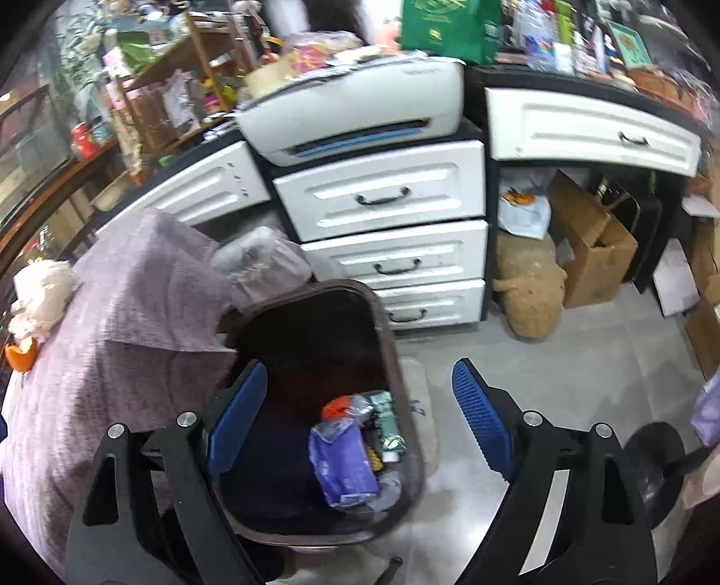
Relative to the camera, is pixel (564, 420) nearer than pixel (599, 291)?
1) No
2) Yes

2)

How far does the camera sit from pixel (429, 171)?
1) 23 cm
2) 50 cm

2)

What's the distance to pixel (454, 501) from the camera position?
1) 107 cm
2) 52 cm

2)

